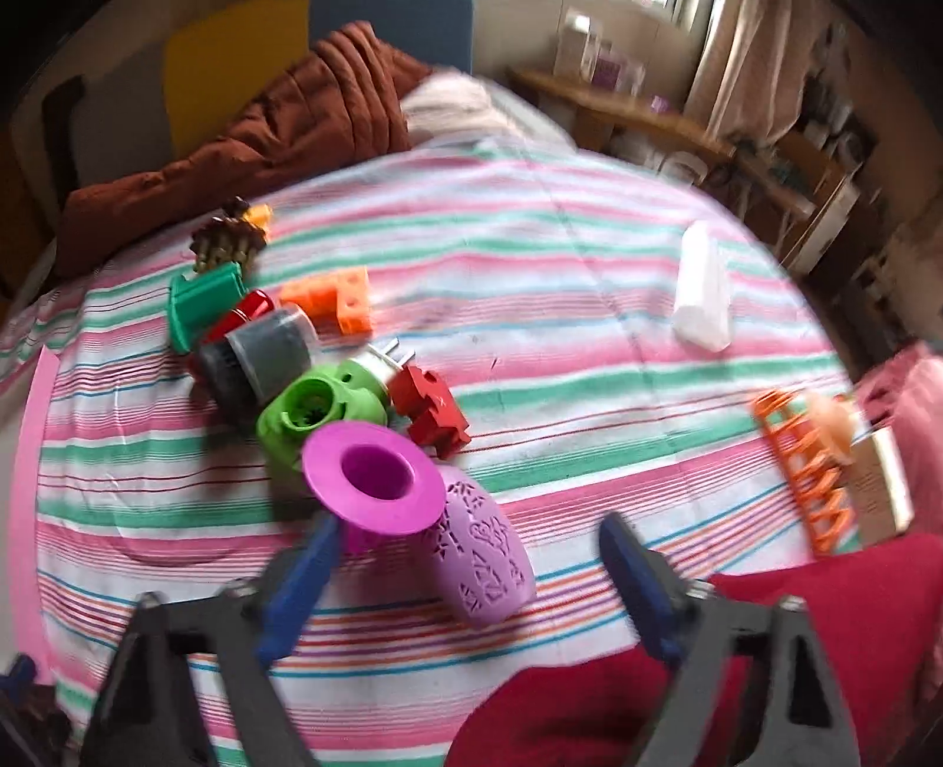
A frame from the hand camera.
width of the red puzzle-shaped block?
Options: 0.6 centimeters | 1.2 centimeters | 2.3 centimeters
2.3 centimeters
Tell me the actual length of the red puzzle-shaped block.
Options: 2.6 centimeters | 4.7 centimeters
4.7 centimeters
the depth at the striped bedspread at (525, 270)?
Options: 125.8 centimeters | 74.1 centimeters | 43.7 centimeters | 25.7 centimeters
25.7 centimeters
